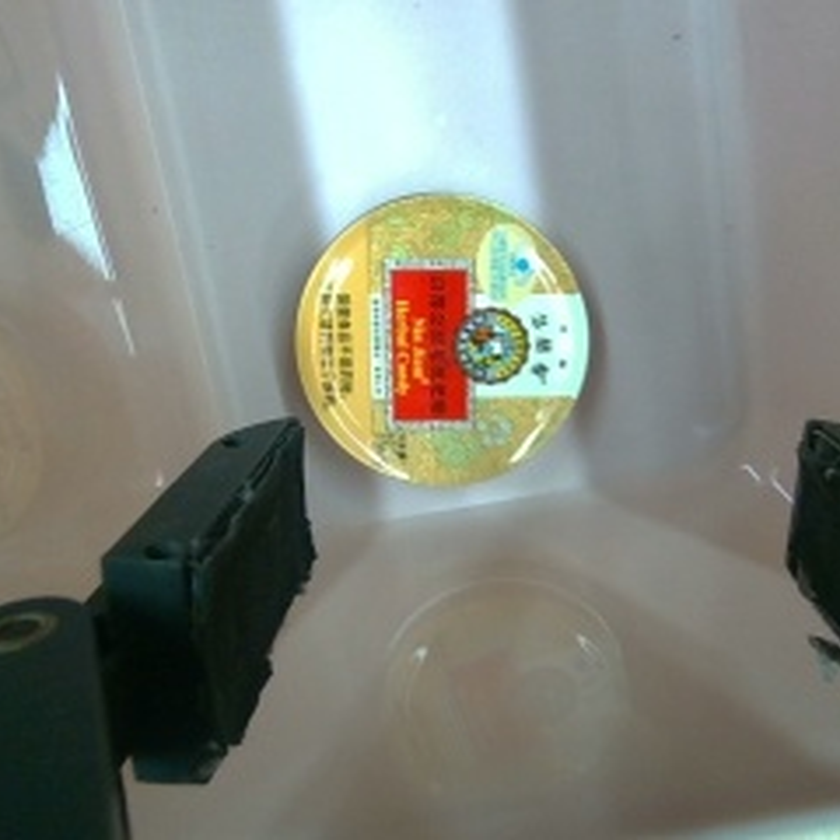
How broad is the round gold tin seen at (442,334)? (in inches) That'd be about 2.6 inches.
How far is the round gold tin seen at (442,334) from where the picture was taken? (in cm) 17.8 centimeters from the camera.
